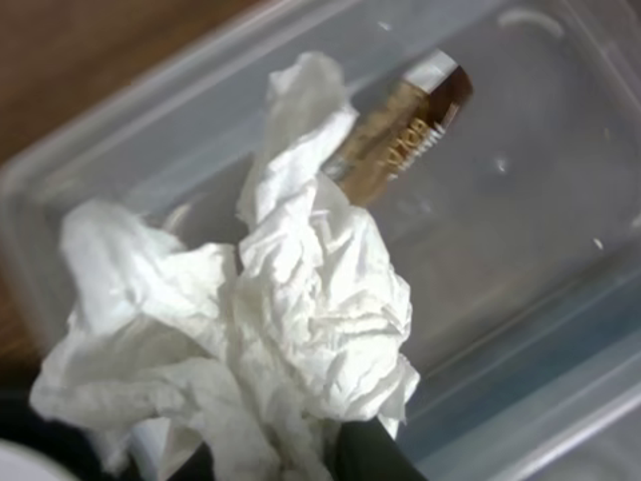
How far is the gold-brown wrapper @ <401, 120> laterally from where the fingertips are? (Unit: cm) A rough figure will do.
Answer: 6 right
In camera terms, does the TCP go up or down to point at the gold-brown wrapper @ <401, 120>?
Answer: up
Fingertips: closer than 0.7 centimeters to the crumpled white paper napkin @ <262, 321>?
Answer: no
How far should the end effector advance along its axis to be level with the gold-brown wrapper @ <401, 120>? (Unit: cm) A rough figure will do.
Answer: 18
